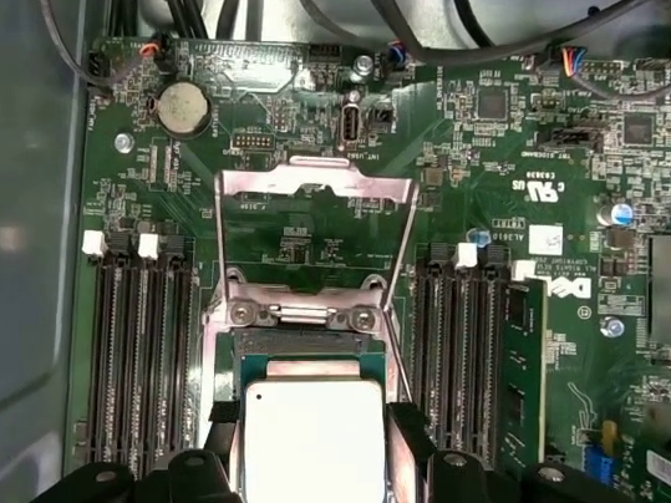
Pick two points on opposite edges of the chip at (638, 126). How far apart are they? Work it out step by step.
Actual size ≈ 1.2 cm
Endpoints: (638, 113), (638, 145)
Apparent size = 145 - 113 = 32 px
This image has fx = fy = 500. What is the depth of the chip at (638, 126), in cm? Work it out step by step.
Depth = focal length * actual size / apparent size = 500 * 1.2 / 32 = 18.8 cm
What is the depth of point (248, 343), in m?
0.158
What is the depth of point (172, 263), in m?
0.190
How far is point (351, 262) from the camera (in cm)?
19.4
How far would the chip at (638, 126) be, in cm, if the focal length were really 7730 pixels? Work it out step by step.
Depth = focal length * actual size / apparent size = 7730 * 1.2 / 32 = 289.9 cm
